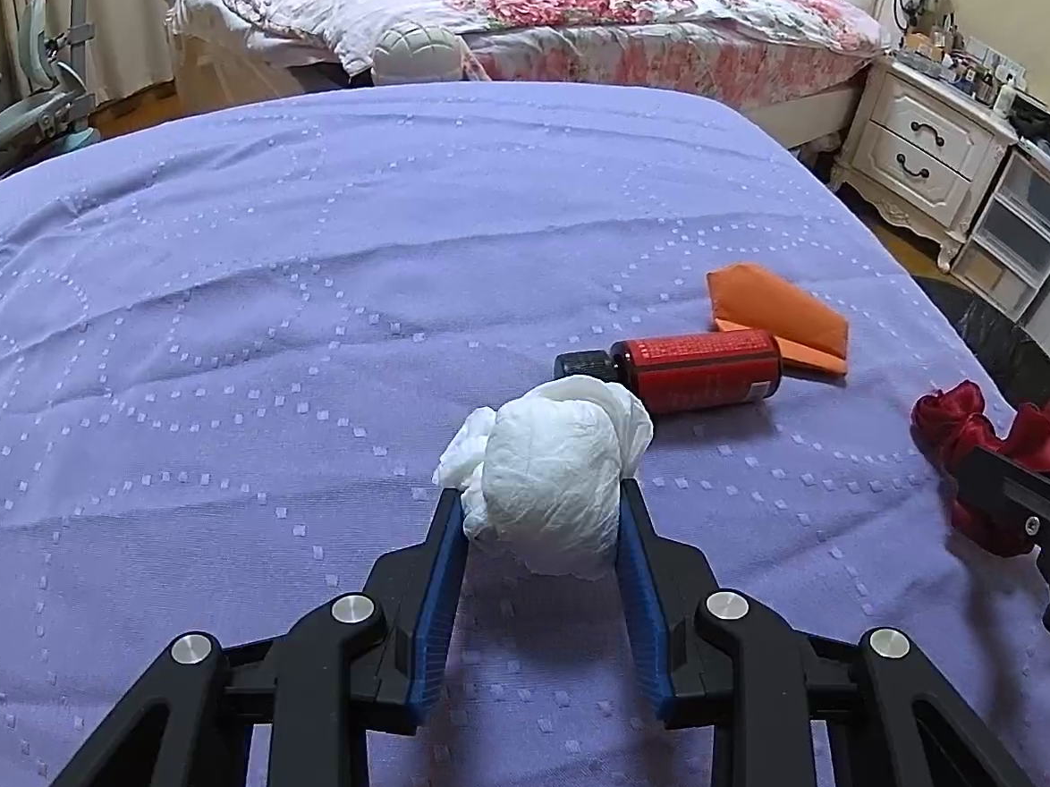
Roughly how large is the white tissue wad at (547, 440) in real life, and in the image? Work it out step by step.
Physical span ≈ 3.7 cm
Edge pixels: (512, 553), (568, 377)
Apparent span = √((568 - 512)² + (553 - 377)²) = 185 px
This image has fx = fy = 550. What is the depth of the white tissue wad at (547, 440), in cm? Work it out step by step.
Depth = focal length · physical span / apparent span = 550 · 3.7 / 185 = 11.0 cm
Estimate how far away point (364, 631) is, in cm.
7.1
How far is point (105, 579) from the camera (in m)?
0.109
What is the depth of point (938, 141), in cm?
126.0
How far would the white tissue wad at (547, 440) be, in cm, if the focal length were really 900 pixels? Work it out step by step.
Depth = focal length · physical span / apparent span = 900 · 3.7 / 185 = 18.0 cm
